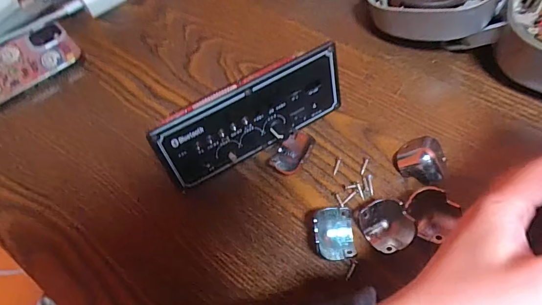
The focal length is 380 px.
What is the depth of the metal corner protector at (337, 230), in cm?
26.5
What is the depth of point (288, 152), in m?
0.294
